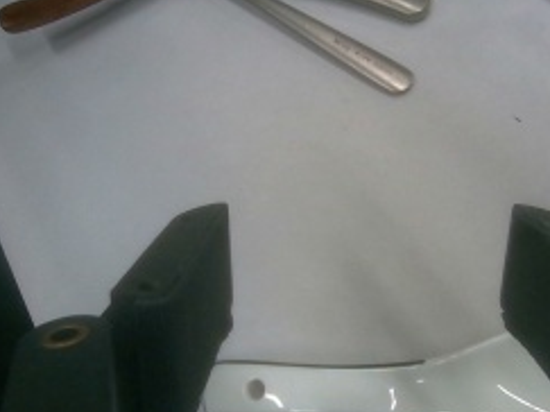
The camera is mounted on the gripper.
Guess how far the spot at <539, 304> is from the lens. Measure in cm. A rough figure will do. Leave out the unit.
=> 8
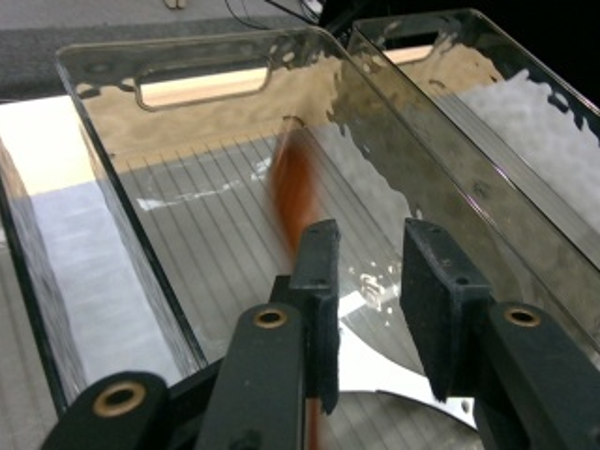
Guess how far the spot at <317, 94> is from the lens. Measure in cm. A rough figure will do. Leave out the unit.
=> 29
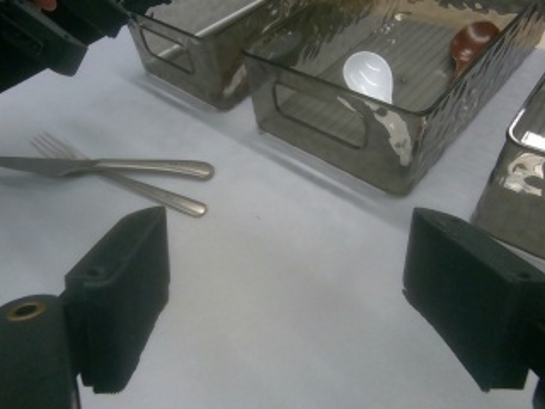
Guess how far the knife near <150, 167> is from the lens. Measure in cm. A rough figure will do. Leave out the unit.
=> 32
